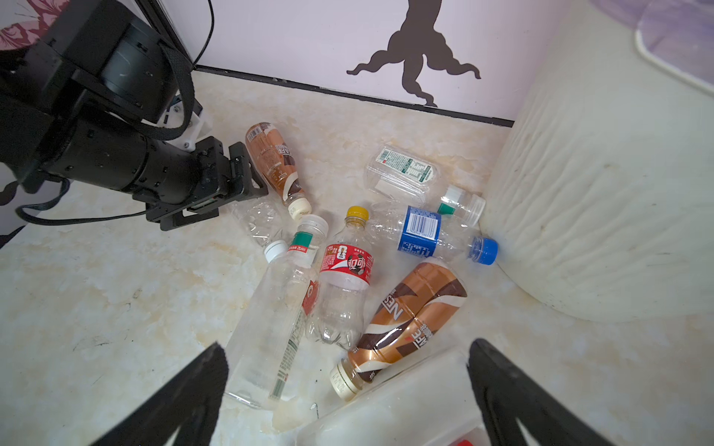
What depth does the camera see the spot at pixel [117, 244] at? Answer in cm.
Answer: 39.5 cm
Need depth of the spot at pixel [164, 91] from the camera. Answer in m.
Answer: 0.202 m
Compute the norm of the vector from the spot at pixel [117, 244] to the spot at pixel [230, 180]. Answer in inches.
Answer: 10.7 in
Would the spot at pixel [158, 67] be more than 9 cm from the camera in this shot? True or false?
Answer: true
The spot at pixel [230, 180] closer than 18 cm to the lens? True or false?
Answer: false
